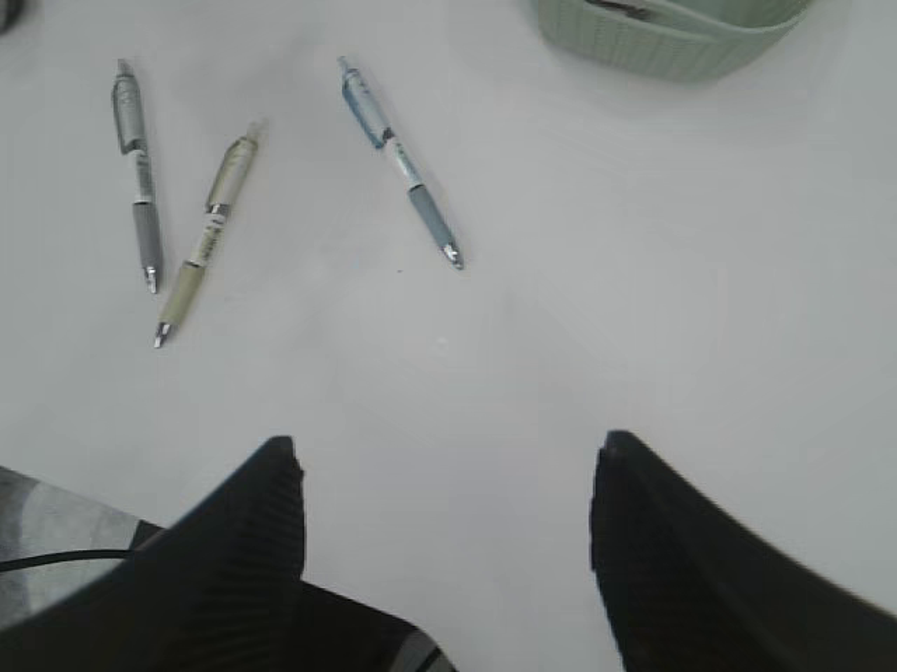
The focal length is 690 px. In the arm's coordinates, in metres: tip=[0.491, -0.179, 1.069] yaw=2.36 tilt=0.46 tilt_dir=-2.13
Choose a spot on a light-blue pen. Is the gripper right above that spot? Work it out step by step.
Light-blue pen: pixel (356, 91)
Where the gripper would land: (489, 364)
Error right in the picture ≈ -0.080 m
Error up in the picture ≈ 0.166 m
Picture right, in the arm's axes = (cos(yaw), sin(yaw)) = (cos(2.36), sin(2.36)) = (-0.710, 0.704)
Picture up, in the arm's axes = (-sin(yaw), cos(yaw)) = (-0.704, -0.710)
Move = error right × picture right + error up × picture up = -0.080 × (-0.710, 0.704) + 0.166 × (-0.704, -0.710) = (-0.060, -0.174) m
New position = tip + move = (0.491, -0.179) + (-0.060, -0.174) = (0.431, -0.353) m
Distance to move = √((-0.060)² + (-0.174)²) = 0.184 m
Lined up (within 0.02 m)? 0.184 ≥ 0.02, so no
